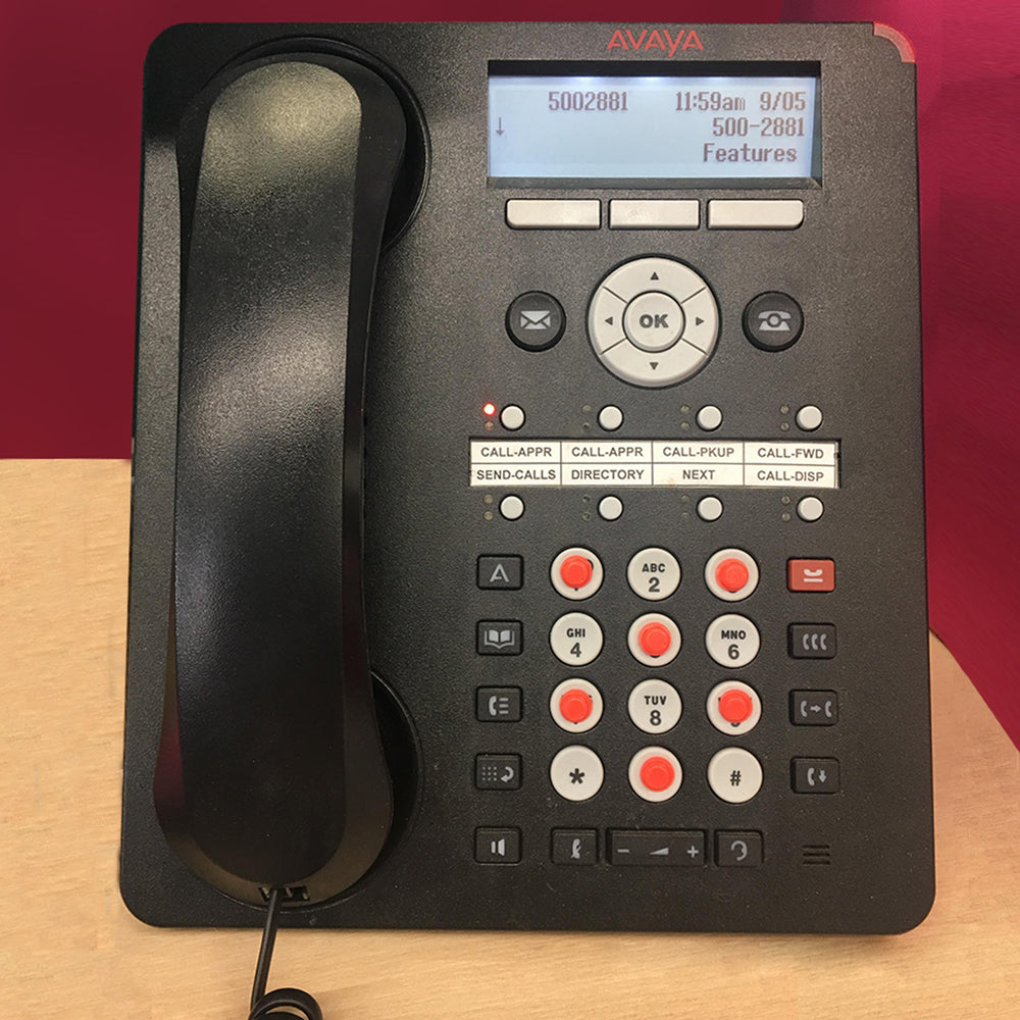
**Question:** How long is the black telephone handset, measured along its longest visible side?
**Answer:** The span of the black telephone handset along its longest direction is 18.9 cm.

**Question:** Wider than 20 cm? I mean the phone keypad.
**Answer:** no

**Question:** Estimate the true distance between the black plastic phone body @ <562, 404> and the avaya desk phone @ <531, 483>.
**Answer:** The distance of the black plastic phone body @ <562, 404> from the avaya desk phone @ <531, 483> is about 2.1 cm.

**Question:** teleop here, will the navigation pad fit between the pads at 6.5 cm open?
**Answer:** yes

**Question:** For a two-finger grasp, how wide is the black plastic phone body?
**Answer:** In reality, the black plastic phone body is 19.1 cm wide.

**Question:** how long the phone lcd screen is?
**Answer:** The longest side of the phone lcd screen is approximately 8.3 cm.

